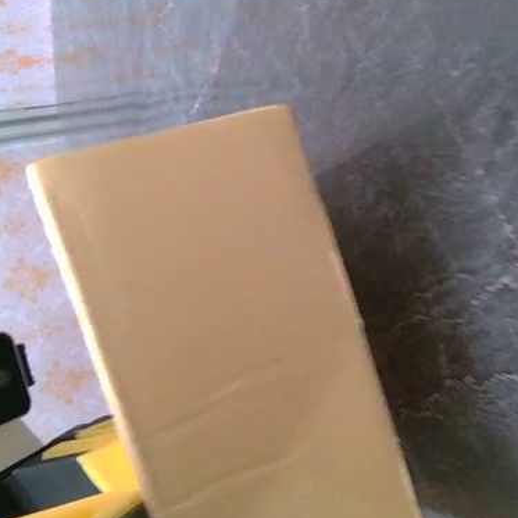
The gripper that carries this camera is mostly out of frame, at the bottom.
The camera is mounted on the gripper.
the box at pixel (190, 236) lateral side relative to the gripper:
left
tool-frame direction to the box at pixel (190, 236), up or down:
up
